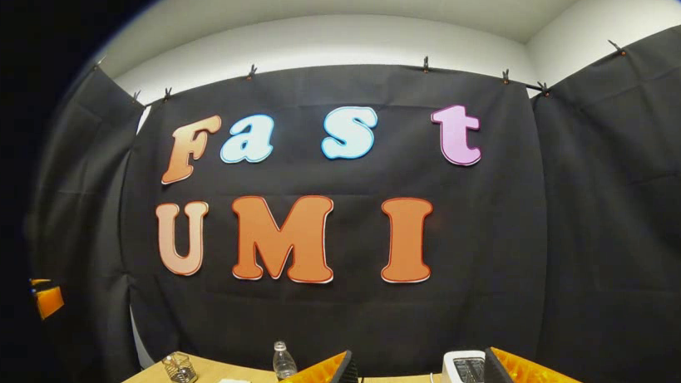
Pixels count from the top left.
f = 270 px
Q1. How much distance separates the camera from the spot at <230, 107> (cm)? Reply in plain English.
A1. The z-distance from the camera to the spot at <230, 107> is 105.7cm.

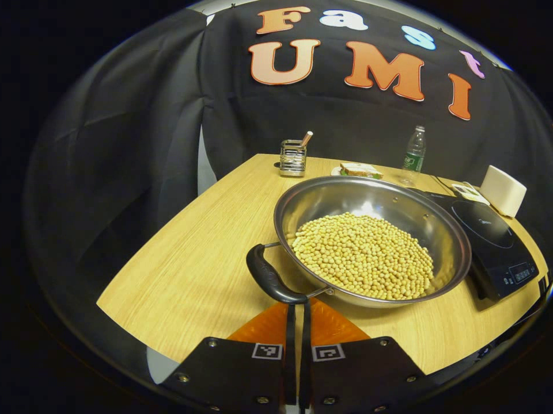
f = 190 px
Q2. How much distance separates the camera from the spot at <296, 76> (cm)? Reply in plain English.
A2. The z-distance from the camera to the spot at <296, 76> is 58.5cm.

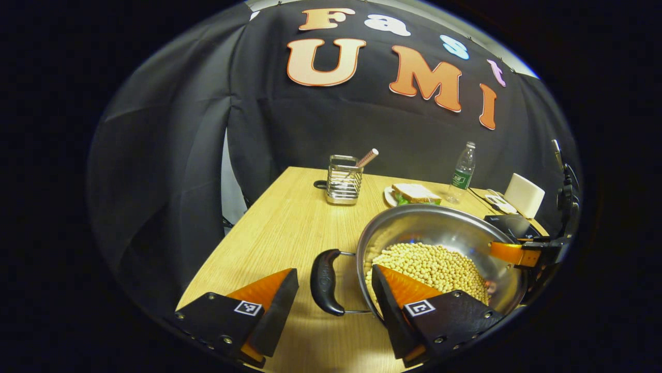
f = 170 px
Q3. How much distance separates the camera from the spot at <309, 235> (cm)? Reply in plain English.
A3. The z-distance from the camera to the spot at <309, 235> is 24.9cm.

